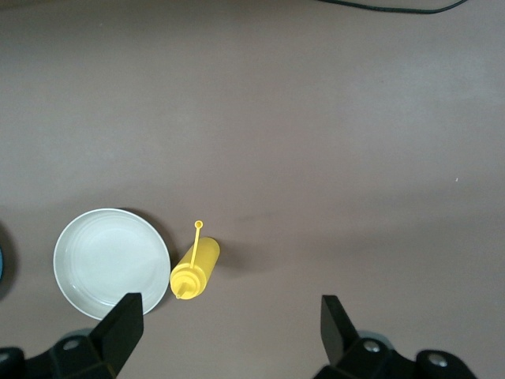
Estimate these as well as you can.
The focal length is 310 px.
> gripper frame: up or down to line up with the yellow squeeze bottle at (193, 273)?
Down
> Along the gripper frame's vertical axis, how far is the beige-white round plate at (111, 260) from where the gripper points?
Down: 4.1 inches
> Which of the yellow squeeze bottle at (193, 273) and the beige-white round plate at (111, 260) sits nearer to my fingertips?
The yellow squeeze bottle
